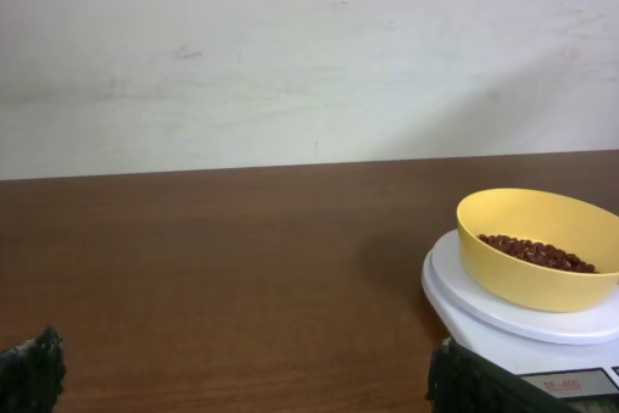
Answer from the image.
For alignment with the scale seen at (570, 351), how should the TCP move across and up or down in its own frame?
right: 22 cm, down: 13 cm

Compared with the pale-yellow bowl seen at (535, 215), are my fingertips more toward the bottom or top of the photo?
bottom

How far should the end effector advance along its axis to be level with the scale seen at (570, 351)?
approx. 13 cm

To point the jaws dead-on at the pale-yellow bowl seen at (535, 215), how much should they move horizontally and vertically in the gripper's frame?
right: 25 cm, down: 8 cm

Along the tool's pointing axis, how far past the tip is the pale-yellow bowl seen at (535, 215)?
approx. 24 cm

